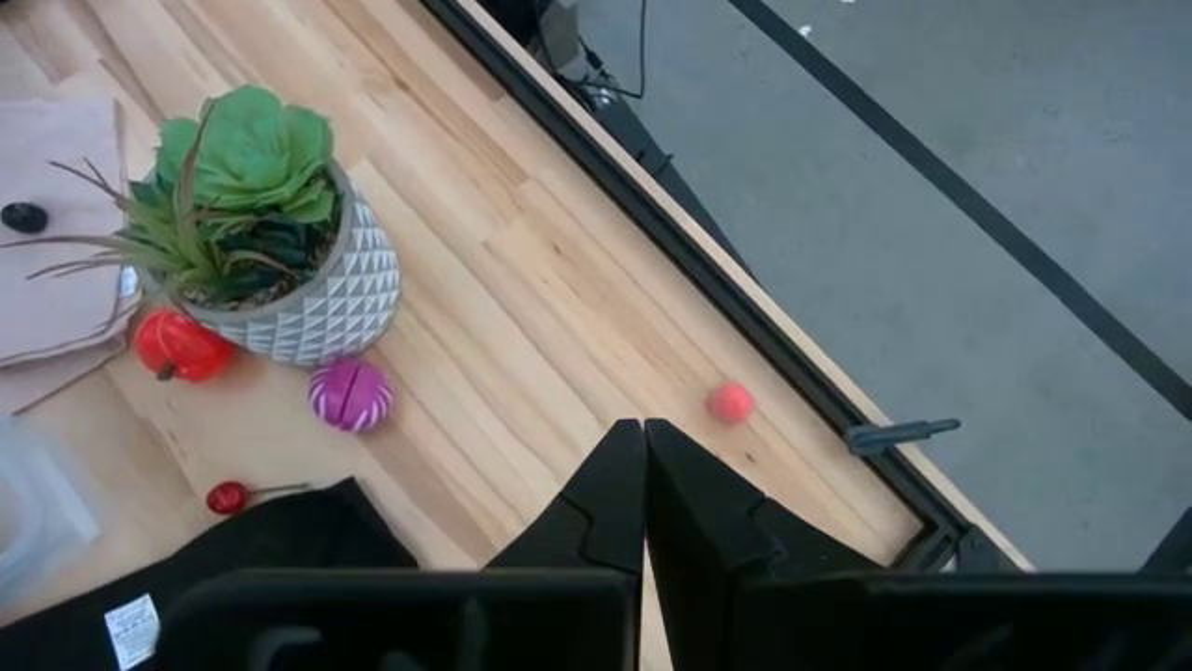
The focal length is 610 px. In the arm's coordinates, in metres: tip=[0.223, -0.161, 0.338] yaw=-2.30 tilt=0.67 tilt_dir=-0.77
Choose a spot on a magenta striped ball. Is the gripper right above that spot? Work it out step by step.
Magenta striped ball: pixel (351, 394)
Where the gripper would land: (587, 515)
Offset right in the image ≈ -0.164 m
Offset up in the image ≈ 0.076 m
Image right, in the arm's axes = (cos(yaw), sin(yaw)) = (cos(-2.30), sin(-2.30)) = (-0.666, -0.746)
Image up, in the arm's axes = (-sin(yaw), cos(yaw)) = (0.746, -0.666)
Move = offset right × image right + offset up × image up = -0.164 × (-0.666, -0.746) + 0.076 × (0.746, -0.666) = (0.166, 0.072) m
Goal = tip + move = (0.223, -0.161) + (0.166, 0.072) = (0.389, -0.089) m
Distance to move = √(0.166² + 0.072²) = 0.181 m
Lined up (within 0.02 m)? 0.181 ≥ 0.02, so no
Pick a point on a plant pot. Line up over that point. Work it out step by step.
Plant pot: pixel (297, 297)
Where the gripper would land: (587, 515)
Offset right in the image ≈ -0.171 m
Offset up in the image ≈ 0.113 m
Image right, in the arm's axes = (cos(yaw), sin(yaw)) = (cos(-2.30), sin(-2.30)) = (-0.666, -0.746)
Image up, in the arm's axes = (-sin(yaw), cos(yaw)) = (0.746, -0.666)
Move = offset right × image right + offset up × image up = -0.171 × (-0.666, -0.746) + 0.113 × (0.746, -0.666) = (0.198, 0.052) m
Goal = tip + move = (0.223, -0.161) + (0.198, 0.052) = (0.421, -0.109) m
Distance to move = √(0.198² + 0.052²) = 0.205 m
Lined up already (within 0.02 m)? 0.205 ≥ 0.02, so no
